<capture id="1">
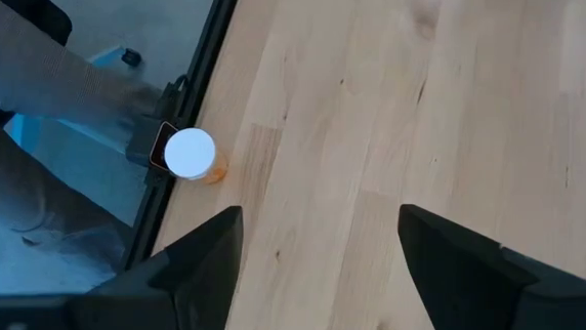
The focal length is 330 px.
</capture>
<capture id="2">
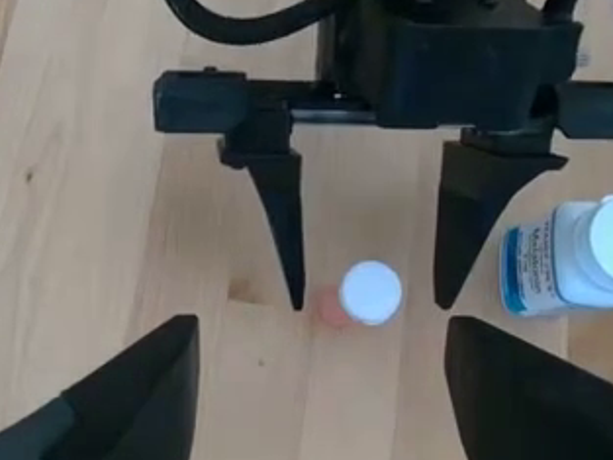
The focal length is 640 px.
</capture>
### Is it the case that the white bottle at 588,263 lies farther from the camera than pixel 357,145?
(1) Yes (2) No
(2) No

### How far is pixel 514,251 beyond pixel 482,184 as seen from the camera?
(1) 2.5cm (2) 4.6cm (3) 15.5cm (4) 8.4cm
(4) 8.4cm

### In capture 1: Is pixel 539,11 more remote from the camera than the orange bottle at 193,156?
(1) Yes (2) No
(1) Yes

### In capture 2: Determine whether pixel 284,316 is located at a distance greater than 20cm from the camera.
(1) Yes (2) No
(1) Yes

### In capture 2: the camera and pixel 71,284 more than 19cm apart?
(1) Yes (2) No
(1) Yes

